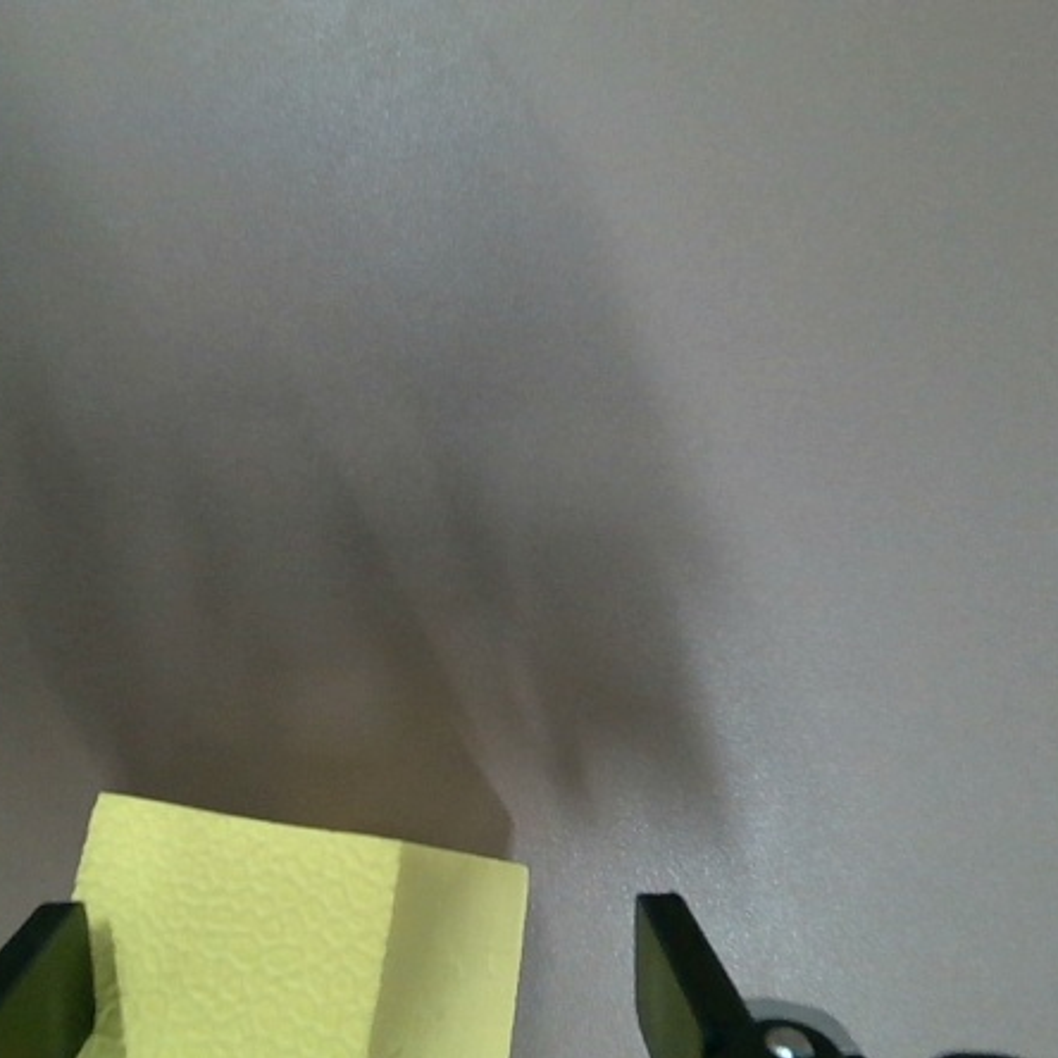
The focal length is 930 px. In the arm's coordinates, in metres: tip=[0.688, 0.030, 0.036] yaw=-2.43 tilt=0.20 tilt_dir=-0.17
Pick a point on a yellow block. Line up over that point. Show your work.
Yellow block: pixel (294, 992)
Spot straight below the gripper: (367, 911)
Offset right in the image ≈ -0.007 m
Offset up in the image ≈ -0.006 m
Image right, in the arm's axes = (cos(yaw), sin(yaw)) = (cos(-2.43), sin(-2.43)) = (-0.757, -0.653)
Image up, in the arm's axes = (-sin(yaw), cos(yaw)) = (0.653, -0.757)
Move = offset right × image right + offset up × image up = -0.007 × (-0.757, -0.653) + (-0.006) × (0.653, -0.757) = (0.001, 0.009) m
New position = tip + move = (0.688, 0.030) + (0.001, 0.009) = (0.689, 0.039) m
Length of the move = √(0.001² + 0.009²) = 0.009 m
Lined up before the move (within 0.02 m)? 0.009 < 0.02, so yes
